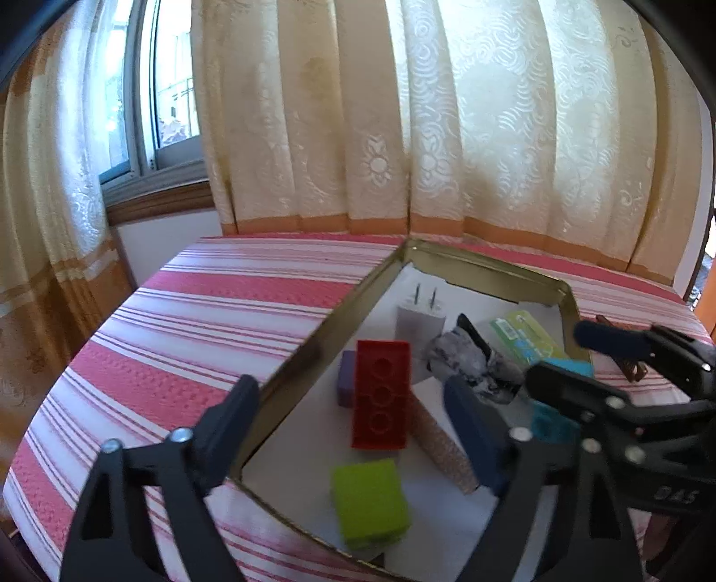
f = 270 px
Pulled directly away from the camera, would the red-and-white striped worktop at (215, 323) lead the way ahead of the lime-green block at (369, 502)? yes
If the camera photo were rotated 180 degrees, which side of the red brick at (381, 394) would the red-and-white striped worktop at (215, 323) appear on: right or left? right
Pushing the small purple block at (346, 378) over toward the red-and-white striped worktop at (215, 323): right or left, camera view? left
